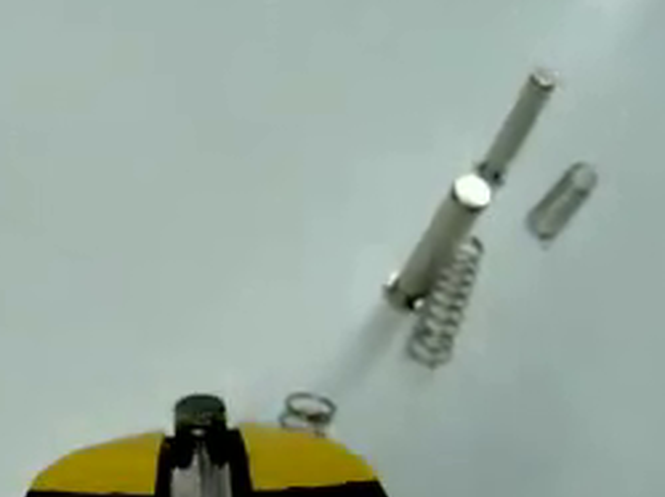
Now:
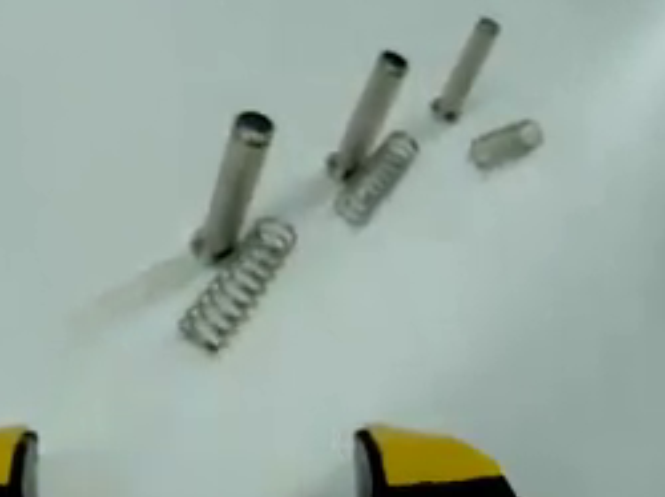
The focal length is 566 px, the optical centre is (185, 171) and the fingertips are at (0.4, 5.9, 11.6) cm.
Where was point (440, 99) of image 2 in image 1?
[486, 162]
